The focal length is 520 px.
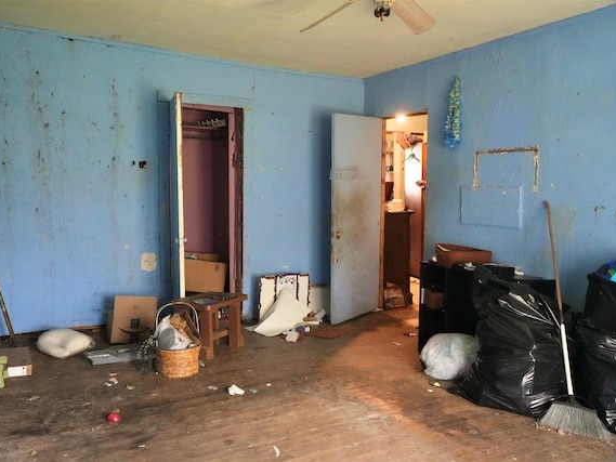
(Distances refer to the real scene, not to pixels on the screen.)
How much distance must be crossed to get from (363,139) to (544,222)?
2.07 m

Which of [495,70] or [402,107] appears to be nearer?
[495,70]

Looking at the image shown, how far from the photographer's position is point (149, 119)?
4736 mm

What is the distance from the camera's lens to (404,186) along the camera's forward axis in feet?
25.7

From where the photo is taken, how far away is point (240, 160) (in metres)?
5.17

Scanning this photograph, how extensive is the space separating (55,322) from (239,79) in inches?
111

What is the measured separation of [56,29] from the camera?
422 cm

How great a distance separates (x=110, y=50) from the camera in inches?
178

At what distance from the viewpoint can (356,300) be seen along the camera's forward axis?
5.39 metres

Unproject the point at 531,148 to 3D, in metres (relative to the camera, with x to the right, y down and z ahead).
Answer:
(1.70, -0.63, 3.95)

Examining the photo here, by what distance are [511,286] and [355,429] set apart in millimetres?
1296

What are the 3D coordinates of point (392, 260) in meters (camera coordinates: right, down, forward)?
(0.98, 0.34, 6.01)

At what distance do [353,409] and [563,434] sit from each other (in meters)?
1.19

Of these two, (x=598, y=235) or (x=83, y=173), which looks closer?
(x=598, y=235)

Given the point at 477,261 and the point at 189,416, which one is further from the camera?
the point at 477,261

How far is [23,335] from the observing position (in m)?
4.39

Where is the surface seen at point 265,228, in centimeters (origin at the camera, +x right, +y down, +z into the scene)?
(-44, -2, 535)

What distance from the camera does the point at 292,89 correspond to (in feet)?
17.7

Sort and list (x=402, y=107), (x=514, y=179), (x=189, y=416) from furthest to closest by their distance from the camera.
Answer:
(x=402, y=107), (x=514, y=179), (x=189, y=416)

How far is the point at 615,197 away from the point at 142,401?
3349 millimetres

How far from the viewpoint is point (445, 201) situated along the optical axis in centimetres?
472

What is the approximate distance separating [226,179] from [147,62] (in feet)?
5.33

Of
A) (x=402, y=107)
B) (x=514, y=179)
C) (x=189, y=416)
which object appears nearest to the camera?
(x=189, y=416)
